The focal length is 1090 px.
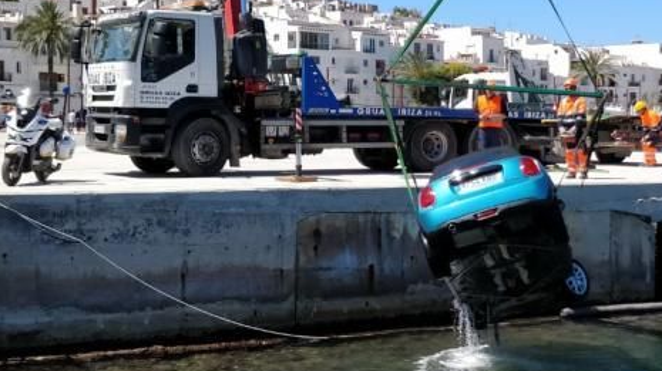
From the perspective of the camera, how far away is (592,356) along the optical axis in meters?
13.5

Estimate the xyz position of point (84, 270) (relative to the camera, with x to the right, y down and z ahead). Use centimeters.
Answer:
(-306, 106, 1388)

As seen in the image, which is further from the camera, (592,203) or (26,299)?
(592,203)

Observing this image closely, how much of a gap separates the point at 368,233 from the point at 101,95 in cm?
539

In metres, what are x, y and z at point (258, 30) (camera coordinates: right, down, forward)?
(-1.24, -2.67, 18.66)

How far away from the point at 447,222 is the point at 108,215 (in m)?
4.77

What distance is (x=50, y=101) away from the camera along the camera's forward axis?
16.6 m

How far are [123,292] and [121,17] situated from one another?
544 cm

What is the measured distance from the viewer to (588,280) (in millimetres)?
16613

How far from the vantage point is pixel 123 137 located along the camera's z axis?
1730 centimetres

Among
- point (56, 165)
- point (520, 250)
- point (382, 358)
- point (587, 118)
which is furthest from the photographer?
point (587, 118)

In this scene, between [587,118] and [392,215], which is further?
[587,118]

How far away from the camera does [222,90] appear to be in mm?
18295

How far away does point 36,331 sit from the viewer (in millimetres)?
13643

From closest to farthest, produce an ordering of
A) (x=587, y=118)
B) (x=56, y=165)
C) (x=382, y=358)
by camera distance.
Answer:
(x=382, y=358), (x=56, y=165), (x=587, y=118)

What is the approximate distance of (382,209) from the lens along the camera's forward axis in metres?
15.4

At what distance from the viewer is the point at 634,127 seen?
25.2m

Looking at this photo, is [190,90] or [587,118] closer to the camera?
[190,90]

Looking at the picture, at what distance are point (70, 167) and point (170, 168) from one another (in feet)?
7.57

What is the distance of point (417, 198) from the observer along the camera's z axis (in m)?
12.3

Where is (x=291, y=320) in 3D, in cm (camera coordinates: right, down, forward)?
(-53, 182, 1487)

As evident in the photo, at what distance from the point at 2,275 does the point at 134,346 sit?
1.83 m

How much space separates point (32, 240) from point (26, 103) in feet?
10.8
